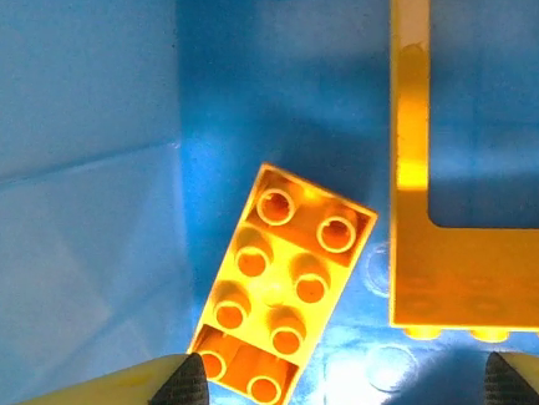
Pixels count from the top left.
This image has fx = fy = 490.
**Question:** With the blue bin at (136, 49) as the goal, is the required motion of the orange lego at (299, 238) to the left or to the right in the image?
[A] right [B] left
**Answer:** [B] left

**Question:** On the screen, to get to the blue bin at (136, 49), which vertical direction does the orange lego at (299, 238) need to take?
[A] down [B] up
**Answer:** [B] up

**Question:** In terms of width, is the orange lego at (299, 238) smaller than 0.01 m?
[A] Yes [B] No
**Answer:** [B] No

